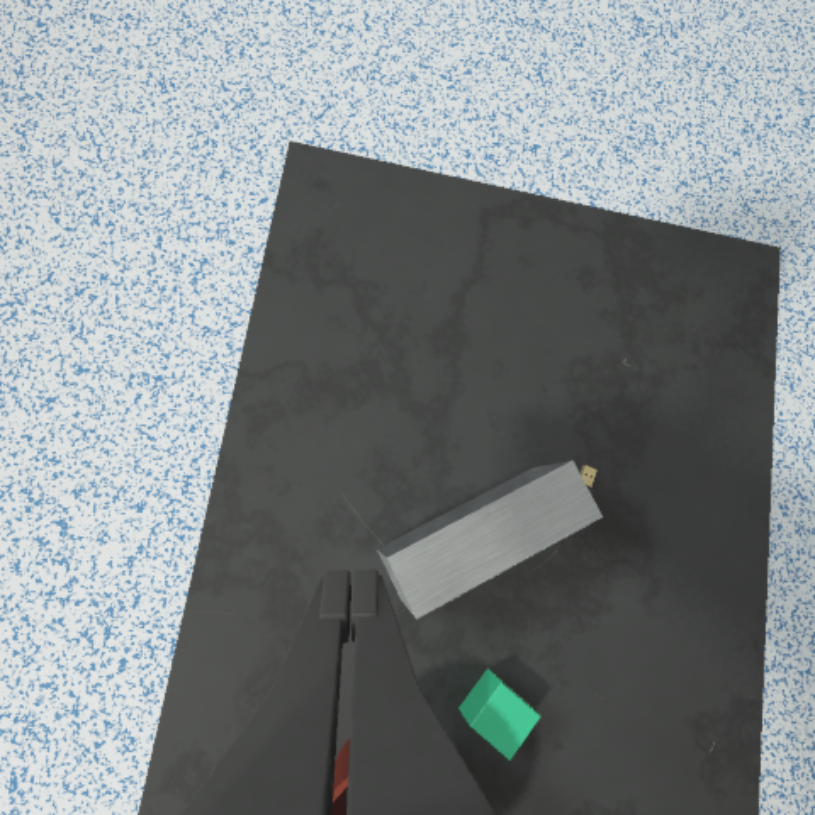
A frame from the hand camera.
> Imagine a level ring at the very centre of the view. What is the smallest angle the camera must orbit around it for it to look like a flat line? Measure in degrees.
77
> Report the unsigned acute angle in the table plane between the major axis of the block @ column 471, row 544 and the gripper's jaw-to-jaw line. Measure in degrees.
25
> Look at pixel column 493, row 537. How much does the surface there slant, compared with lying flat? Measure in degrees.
0
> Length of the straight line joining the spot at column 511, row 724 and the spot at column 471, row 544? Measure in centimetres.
10.7
